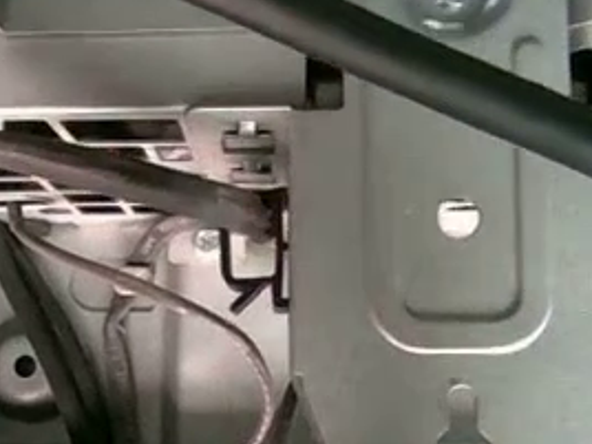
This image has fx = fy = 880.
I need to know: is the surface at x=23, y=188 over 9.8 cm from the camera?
yes
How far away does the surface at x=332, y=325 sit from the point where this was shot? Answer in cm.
12.8
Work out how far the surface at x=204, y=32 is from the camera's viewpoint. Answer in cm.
13.7
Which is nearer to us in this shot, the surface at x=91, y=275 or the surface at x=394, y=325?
surface at x=394, y=325
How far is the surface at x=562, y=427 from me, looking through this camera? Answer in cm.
12.6
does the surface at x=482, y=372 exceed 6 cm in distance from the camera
yes
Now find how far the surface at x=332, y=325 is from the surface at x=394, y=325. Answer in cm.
0.9
